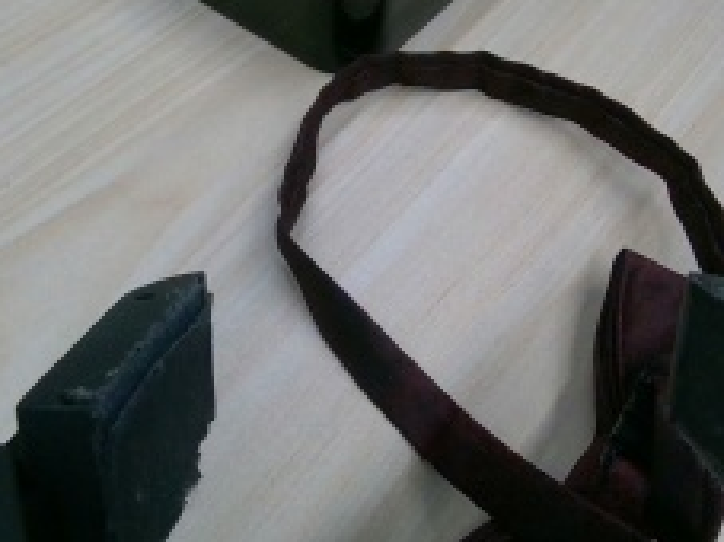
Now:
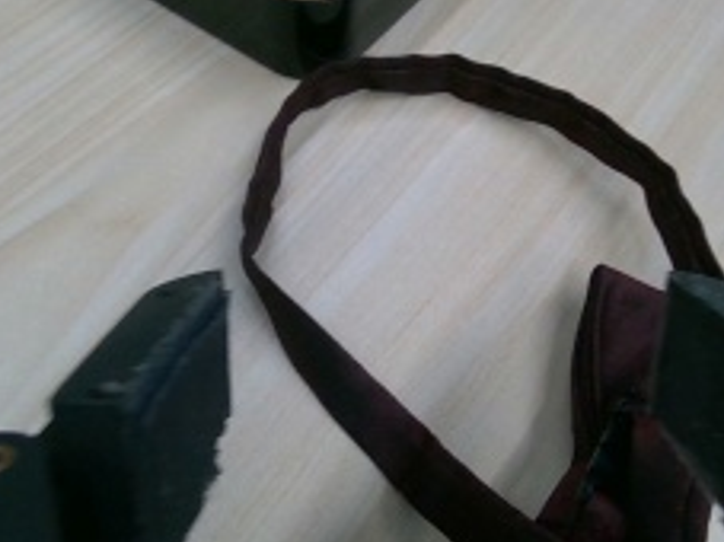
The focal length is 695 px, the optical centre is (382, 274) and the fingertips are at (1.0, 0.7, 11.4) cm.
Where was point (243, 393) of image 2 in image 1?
[275, 366]
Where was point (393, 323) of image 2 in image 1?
[422, 302]
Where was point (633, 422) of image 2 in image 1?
[655, 392]
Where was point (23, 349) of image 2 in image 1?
[68, 316]
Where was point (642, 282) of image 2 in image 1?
[664, 266]
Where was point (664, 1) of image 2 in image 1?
[688, 8]
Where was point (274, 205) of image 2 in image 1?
[308, 189]
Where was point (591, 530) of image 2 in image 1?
[615, 492]
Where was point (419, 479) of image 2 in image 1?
[446, 448]
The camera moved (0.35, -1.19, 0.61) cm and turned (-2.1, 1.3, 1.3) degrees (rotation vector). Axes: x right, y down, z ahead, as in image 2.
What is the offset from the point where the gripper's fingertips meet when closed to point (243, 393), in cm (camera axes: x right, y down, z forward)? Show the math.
Match in image 1: (275, 366)
Lens distortion: small
With the camera's turn undone = (275, 366) rotated by (2.1, -1.3, -1.3) degrees = (261, 343)
Disparity in y = 343 - 393 = -50 px
Pixels from centre = 343 - 274 = 69 px
Depth = (focal length * move down - pixels from centre * move ahead) / disparity = (695 * (-1.19) - 69 * 0.61) / (-50) = (-827.05 - 42.09) / (-50) = -869.14 / (-50) = 17.4 cm
Right of the camera = (x - centre x) * depth / focal length = (243 - 382) * 17.4 / 695 = -3.5 cm
Down from the camera = (y - centre y) * depth / focal length = (393 - 274) * 17.4 / 695 = 3.0 cm
Offset = (right, down, depth) - fingertips = (-3.5, 3.0, 17.4) - (1.0, 0.7, 11.4) = (-4.5, 2.3, 6.0) cm
Between the fingers? no
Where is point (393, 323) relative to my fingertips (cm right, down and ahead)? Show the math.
Match in image 1: (422, 302)
Lens distortion: small
With the camera's turn undone = (422, 302) rotated by (2.1, -1.3, -1.3) degrees = (407, 276)
Disparity in y = 276 - 323 = -47 px
Pixels from centre = 276 - 274 = 2 px
Depth = (focal length * move down - pixels from centre * move ahead) / disparity = (695 * (-1.19) - 2 * 0.61) / (-47) = (-827.05 - 1.22) / (-47) = -828.27 / (-47) = 17.6 cm
Right of the camera = (x - centre x) * depth / focal length = (393 - 382) * 17.6 / 695 = 0.3 cm
Down from the camera = (y - centre y) * depth / focal length = (323 - 274) * 17.6 / 695 = 1.2 cm
Offset = (right, down, depth) - fingertips = (0.3, 1.2, 17.6) - (1.0, 0.7, 11.4) = (-0.7, 0.5, 6.2) cm
Between the fingers? no
